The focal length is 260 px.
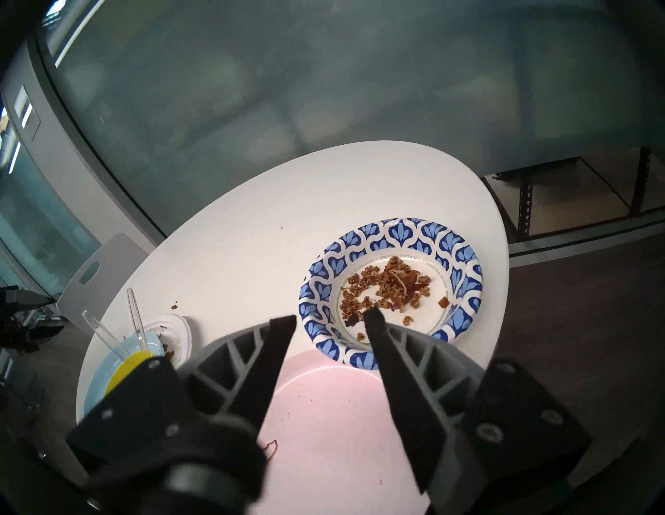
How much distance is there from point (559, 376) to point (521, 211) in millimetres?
660

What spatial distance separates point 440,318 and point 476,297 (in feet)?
0.160

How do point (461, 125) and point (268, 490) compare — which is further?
point (461, 125)

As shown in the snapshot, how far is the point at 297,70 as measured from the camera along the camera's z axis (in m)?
0.718

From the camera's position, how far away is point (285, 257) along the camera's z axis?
419mm

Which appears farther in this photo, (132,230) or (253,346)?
(132,230)

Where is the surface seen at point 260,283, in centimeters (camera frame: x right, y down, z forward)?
(-10.7, 5.1, 39.4)

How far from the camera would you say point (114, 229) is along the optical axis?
122.0 cm

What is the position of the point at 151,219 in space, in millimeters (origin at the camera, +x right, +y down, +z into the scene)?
(-923, -165, 1229)

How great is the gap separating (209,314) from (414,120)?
0.779m

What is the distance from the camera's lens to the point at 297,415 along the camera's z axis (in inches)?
8.60

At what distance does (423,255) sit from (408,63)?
652 millimetres

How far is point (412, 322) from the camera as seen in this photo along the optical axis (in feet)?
0.799

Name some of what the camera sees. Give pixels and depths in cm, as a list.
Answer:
- pink plate (323, 413): 21.1 cm
- patterned plate (396, 230): 29.8 cm

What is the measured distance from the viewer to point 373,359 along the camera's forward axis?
18.8 centimetres

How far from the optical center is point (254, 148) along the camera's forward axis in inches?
36.26

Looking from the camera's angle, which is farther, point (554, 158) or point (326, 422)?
point (554, 158)

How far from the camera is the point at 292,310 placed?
324 millimetres
